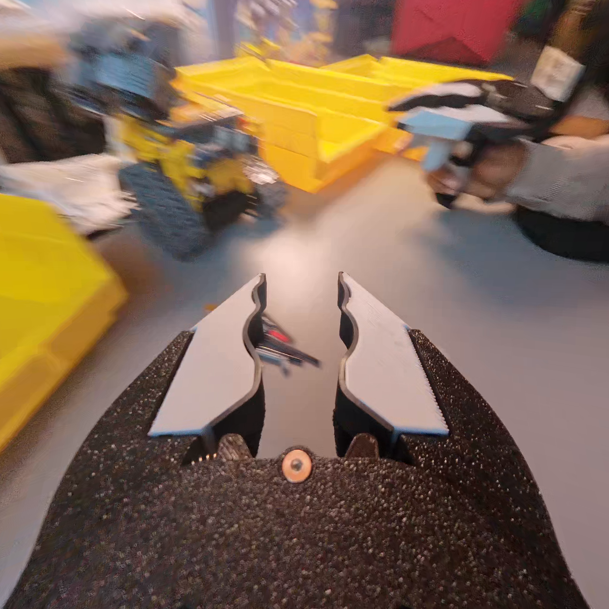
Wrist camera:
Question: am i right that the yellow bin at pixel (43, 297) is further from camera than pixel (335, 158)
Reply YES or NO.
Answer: NO

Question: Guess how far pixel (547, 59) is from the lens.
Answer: Maybe 24.2 cm.

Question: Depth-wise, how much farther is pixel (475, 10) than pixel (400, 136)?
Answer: Just about 23.1 cm.

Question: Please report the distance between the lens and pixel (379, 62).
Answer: I'd estimate 56.0 cm.

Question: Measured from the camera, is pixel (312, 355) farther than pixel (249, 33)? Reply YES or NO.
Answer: NO

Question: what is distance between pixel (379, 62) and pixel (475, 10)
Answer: Looks like 40.6 cm.

